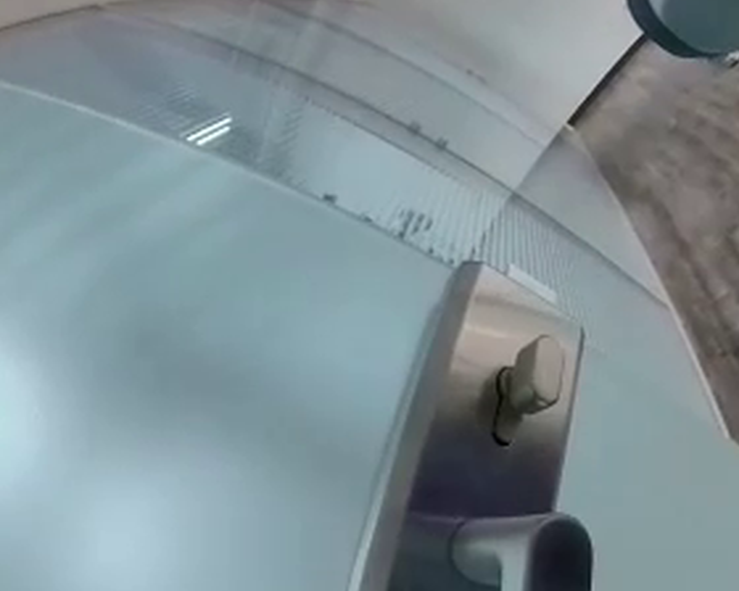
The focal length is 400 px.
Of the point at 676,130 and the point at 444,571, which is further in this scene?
the point at 676,130

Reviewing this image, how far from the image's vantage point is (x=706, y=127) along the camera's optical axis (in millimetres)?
1749

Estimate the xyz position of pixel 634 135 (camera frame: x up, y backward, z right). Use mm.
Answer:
(1292, -2543, 1747)

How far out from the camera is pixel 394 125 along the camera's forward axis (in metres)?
1.341

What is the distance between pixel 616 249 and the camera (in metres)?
1.492

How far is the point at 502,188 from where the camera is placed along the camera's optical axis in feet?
4.398

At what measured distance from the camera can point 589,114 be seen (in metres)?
3.865

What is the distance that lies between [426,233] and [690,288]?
1146 mm

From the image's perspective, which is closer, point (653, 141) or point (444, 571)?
point (444, 571)

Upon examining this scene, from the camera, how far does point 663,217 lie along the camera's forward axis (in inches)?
67.06

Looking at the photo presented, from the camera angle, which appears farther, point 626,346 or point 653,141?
point 653,141

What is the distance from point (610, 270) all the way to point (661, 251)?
1.852 ft

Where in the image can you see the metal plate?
(463, 428)

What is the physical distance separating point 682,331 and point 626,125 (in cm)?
233.5

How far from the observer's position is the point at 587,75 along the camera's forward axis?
3719mm

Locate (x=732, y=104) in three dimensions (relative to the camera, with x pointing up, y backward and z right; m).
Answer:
(1.226, -1.622, 1.748)

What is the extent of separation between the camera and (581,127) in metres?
3.858

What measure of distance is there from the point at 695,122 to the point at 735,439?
2.020 m
